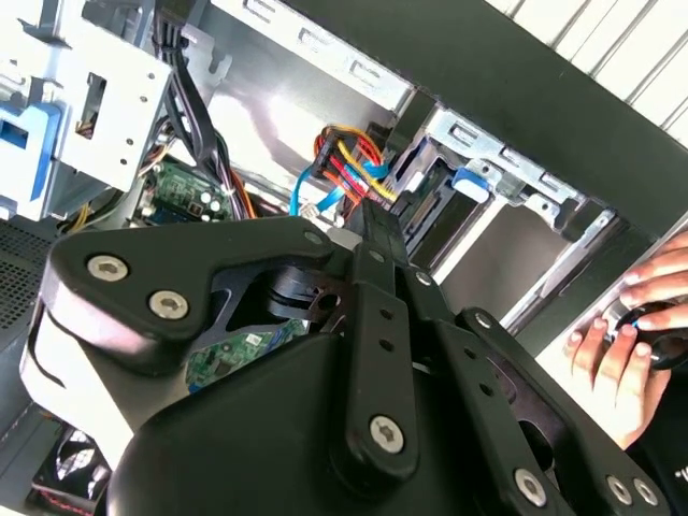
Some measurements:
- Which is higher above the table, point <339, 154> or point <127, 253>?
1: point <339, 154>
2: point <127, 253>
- 2
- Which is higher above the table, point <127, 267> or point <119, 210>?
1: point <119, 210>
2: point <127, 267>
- 2
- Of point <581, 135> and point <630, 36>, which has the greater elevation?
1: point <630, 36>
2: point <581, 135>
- 2
